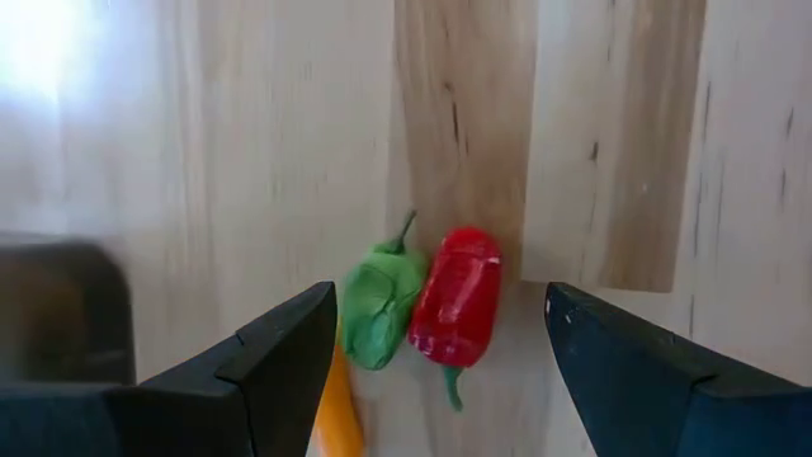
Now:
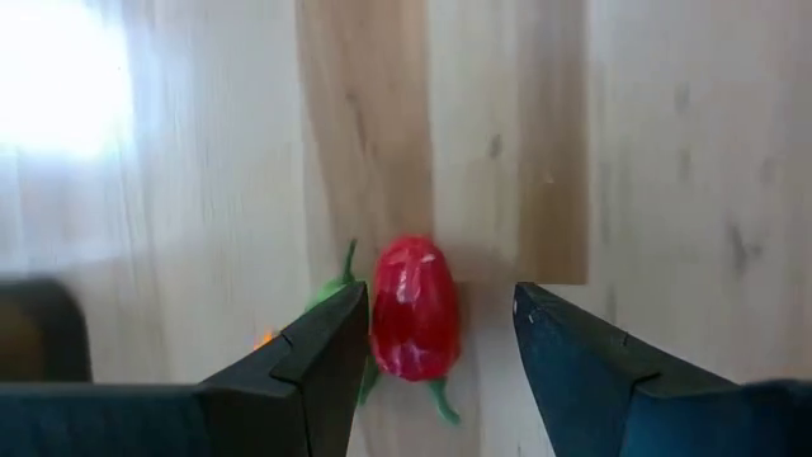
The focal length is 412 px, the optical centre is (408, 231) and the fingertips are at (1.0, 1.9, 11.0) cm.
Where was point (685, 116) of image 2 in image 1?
[789, 139]
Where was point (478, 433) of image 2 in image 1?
[545, 418]
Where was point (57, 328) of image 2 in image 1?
[97, 293]
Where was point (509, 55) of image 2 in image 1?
[618, 62]
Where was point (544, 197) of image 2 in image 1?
[637, 204]
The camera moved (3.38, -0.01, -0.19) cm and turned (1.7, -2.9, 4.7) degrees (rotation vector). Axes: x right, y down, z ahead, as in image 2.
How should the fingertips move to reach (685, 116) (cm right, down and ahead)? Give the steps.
Match in image 1: (789, 139)
Lens distortion: small
Without the rotation = (789, 139) rotated by (-1.7, 2.9, -4.7) degrees = (818, 115)
Shift in x = 818 − 685 = 133 px
Pixels from centre = 818 − 408 = 410 px
Depth = (focal length × move right − pixels from centre × move ahead) ÷ shift = (412 × 3.38 − 410 × (-0.19)) ÷ 133 = (1392.56 − (-77.9)) ÷ 133 = 1470.46 ÷ 133 = 11.1 cm
Right of the camera ≈ 7.6 cm
Down from the camera ≈ -3.2 cm
Offset = (right, down, depth) − fingertips = (7.6, -3.2, 11.1) − (1.0, 1.9, 11.0) = (6.6, -5.1, 0.1) cm
If I closed now, would that point be between the fingertips? no
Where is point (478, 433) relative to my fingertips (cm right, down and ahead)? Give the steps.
Match in image 1: (545, 418)
Lens distortion: small
Without the rotation = (545, 418) rotated by (-1.7, 2.9, -4.7) degrees = (587, 424)
Shift in x = 587 − 478 = 109 px
Pixels from centre = 587 − 408 = 179 px
Depth = (focal length × move right − pixels from centre × move ahead) ÷ shift = (412 × 3.38 − 179 × (-0.19)) ÷ 109 = (1392.56 − (-34.01)) ÷ 109 = 1426.57 ÷ 109 = 13.1 cm
Right of the camera = (x − centre x) × depth ÷ focal length = (478 − 408) × 13.1 ÷ 412 = 2.2 cm
Down from the camera = (y − centre y) × depth ÷ focal length = (433 − 231) × 13.1 ÷ 412 = 6.4 cm
Offset = (right, down, depth) − fingertips = (2.2, 6.4, 13.1) − (1.0, 1.9, 11.0) = (1.2, 4.5, 2.1) cm
If I closed now, would that point be between the fingertips? no
